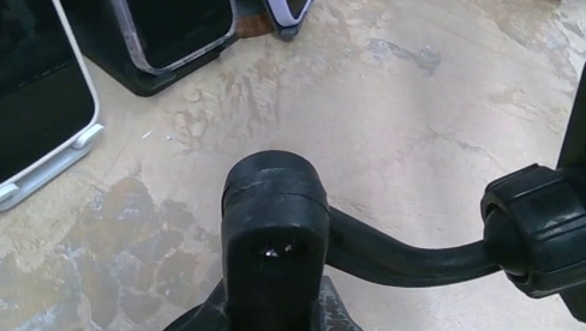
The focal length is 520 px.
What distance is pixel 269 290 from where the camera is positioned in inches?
3.96

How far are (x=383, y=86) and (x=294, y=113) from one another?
0.072 meters

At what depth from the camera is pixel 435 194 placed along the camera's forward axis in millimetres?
302

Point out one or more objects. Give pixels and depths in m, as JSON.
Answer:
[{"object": "black holder", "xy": [107, 40], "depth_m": 0.326}]

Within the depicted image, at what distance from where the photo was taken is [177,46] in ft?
0.987

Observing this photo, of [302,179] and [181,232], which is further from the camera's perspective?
[181,232]

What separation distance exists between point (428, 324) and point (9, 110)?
0.708 feet

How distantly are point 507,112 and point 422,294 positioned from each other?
0.171m

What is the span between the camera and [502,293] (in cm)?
26.6

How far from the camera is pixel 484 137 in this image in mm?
342

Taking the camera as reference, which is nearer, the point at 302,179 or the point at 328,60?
the point at 302,179

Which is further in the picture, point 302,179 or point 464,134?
point 464,134

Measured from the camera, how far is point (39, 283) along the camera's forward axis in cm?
23.0

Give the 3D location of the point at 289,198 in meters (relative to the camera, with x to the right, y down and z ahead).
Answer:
(0.000, 0.006, 0.094)

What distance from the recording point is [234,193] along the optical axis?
0.097 metres

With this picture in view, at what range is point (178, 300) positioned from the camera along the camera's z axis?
0.770 ft

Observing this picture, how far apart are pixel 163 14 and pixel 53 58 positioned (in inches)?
2.79

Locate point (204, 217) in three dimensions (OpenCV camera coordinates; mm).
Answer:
(-45, 27, 266)
